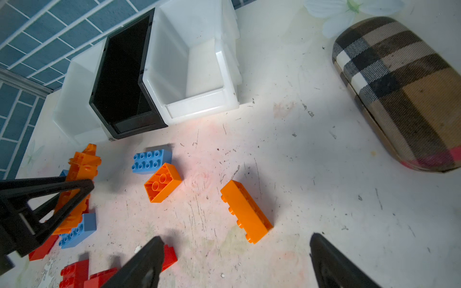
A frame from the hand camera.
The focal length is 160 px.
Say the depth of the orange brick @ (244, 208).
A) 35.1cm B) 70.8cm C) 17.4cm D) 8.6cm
C
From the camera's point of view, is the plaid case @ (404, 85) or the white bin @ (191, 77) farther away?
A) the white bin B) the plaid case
A
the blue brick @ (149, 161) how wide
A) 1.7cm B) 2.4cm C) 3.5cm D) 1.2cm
C
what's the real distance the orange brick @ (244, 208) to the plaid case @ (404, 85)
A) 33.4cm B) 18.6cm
B
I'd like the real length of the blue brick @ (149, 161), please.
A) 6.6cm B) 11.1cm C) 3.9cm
A
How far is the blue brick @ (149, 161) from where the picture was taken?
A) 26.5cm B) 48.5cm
A
